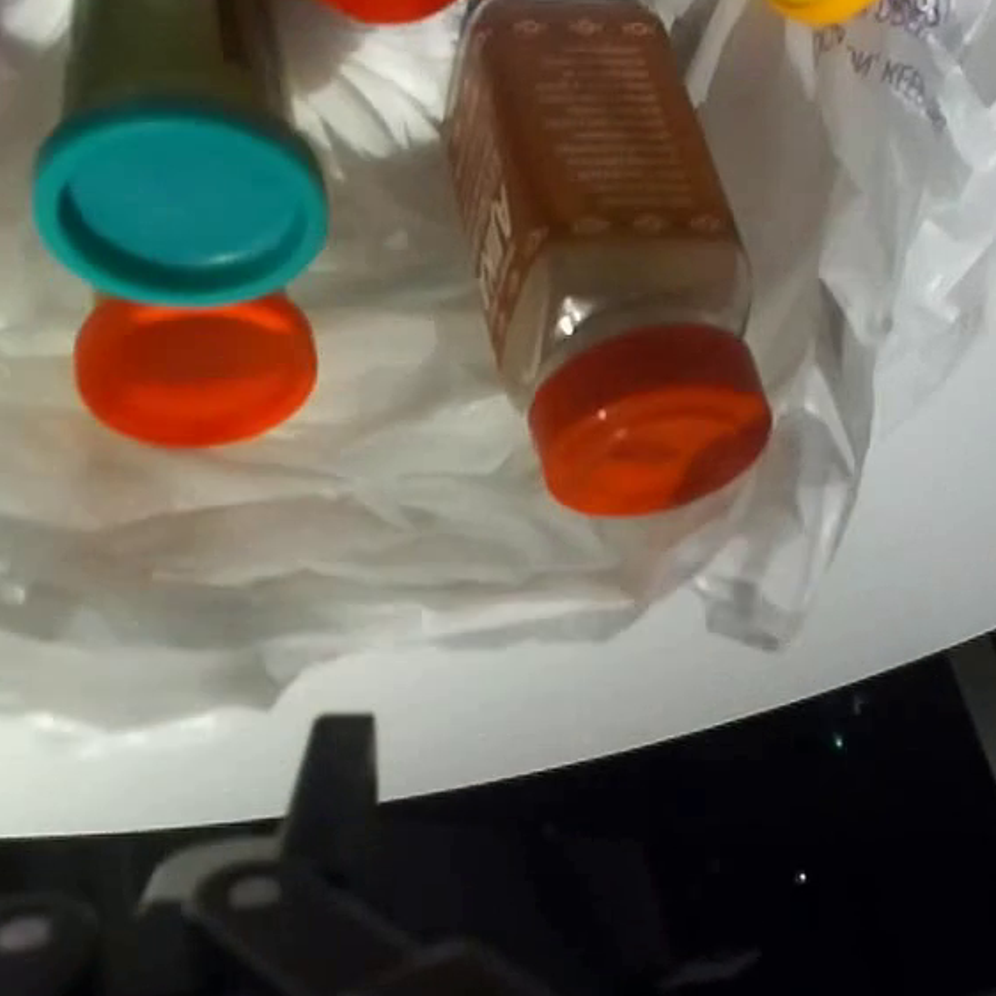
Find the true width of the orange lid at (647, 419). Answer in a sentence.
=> My estimate is 4.3 centimeters.
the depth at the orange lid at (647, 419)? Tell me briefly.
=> Maybe 23.8 centimeters.
